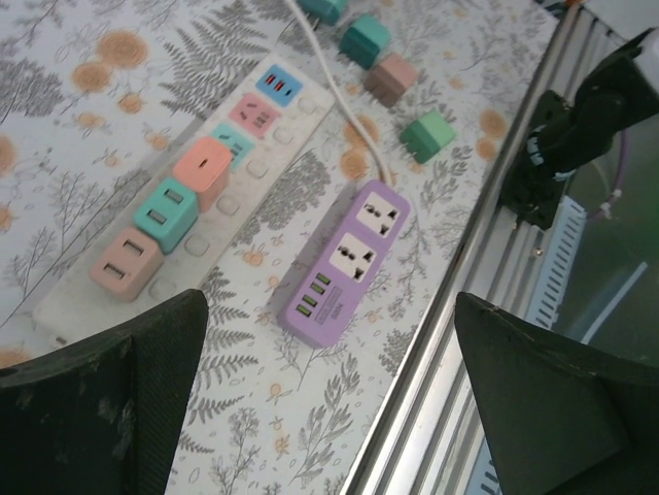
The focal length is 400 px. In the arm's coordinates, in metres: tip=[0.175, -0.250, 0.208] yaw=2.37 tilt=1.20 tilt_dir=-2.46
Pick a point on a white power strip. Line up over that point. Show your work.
White power strip: pixel (78, 308)
Going straight down, the gripper lands at: (258, 343)
Gap right in the image ≈ -0.128 m
Gap up in the image ≈ 0.015 m
Image right, in the arm's axes = (cos(yaw), sin(yaw)) = (cos(2.37), sin(2.37)) = (-0.717, 0.697)
Image up, in the arm's axes = (-sin(yaw), cos(yaw)) = (-0.697, -0.717)
Move = gap right * image right + gap up * image up = -0.128 * (-0.717, 0.697) + 0.015 * (-0.697, -0.717) = (0.081, -0.100) m
New position = tip + move = (0.175, -0.250) + (0.081, -0.100) = (0.256, -0.350) m
Length of the move = sqrt(0.081^2 + (-0.100)^2) = 0.129 m
Lined up before moving (within 0.02 m)? 0.129 >= 0.02, so no
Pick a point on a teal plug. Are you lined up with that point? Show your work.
Teal plug: pixel (166, 217)
Going straight down, the gripper lands at: (258, 343)
Gap right in the image ≈ -0.075 m
Gap up in the image ≈ 0.072 m
Image right, in the arm's axes = (cos(yaw), sin(yaw)) = (cos(2.37), sin(2.37)) = (-0.717, 0.697)
Image up, in the arm's axes = (-sin(yaw), cos(yaw)) = (-0.697, -0.717)
Move = gap right * image right + gap up * image up = -0.075 * (-0.717, 0.697) + 0.072 * (-0.697, -0.717) = (0.004, -0.104) m
New position = tip + move = (0.175, -0.250) + (0.004, -0.104) = (0.179, -0.354) m
Length of the move = sqrt(0.004^2 + (-0.104)^2) = 0.104 m
Lined up (within 0.02 m)? 0.104 >= 0.02, so no
